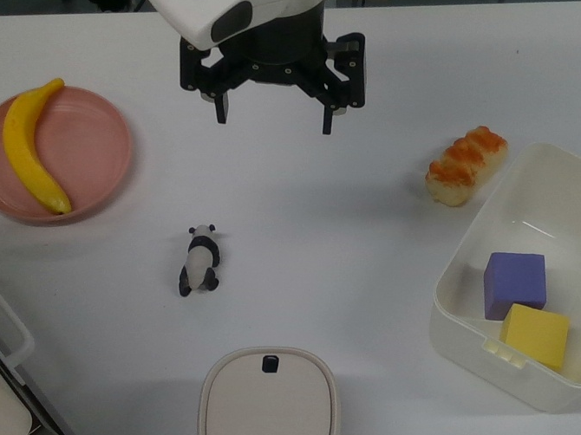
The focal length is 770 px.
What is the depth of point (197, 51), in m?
0.60
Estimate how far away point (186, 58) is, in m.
0.60
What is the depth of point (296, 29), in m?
0.54
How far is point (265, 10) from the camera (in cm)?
50.3
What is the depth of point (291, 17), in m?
0.53
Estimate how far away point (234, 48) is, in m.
0.57
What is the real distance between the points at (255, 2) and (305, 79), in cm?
12.3
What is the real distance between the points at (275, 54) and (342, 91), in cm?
9.7
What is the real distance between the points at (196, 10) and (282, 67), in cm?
12.6
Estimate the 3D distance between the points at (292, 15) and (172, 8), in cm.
8.8
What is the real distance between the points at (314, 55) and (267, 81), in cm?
5.2
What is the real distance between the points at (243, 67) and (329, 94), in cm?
7.6
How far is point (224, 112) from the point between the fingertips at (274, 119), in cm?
4.5
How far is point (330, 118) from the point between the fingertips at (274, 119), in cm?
5.4
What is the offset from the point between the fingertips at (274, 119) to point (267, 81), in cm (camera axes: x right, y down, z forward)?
0.0, -1.6, -6.3
